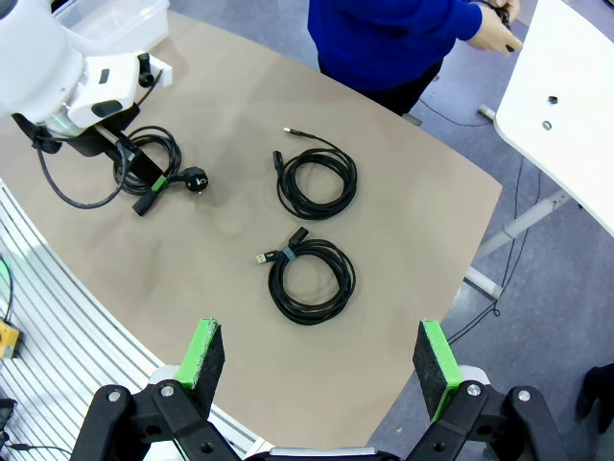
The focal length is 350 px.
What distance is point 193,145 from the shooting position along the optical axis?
589 mm

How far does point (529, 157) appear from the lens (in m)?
0.67

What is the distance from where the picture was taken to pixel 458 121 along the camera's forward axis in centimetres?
178.3

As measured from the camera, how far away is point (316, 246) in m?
0.52

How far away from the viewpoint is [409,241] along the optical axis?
0.55 meters

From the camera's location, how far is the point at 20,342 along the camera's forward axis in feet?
1.89

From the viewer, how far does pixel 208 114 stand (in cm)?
61.3

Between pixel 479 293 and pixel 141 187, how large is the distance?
1455 mm

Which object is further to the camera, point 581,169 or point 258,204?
point 581,169

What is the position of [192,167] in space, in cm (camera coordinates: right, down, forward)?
(-19.2, -11.9, 54.7)

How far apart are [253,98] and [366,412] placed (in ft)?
1.92

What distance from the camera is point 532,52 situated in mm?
795

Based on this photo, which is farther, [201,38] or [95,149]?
[201,38]

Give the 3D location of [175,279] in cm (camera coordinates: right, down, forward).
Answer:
(-20.6, 6.2, 50.9)

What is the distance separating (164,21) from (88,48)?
0.18m

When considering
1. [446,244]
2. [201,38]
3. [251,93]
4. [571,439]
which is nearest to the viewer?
[446,244]

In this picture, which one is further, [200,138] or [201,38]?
[201,38]

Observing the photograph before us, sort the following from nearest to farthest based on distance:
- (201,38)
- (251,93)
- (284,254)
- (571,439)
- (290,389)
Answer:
(290,389)
(284,254)
(251,93)
(201,38)
(571,439)

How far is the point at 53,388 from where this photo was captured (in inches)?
21.76

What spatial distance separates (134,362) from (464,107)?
6.740 feet

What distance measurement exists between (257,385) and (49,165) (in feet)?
1.95

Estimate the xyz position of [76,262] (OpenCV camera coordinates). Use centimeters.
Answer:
(-40.0, 4.0, 50.5)

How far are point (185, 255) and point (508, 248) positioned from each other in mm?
1576
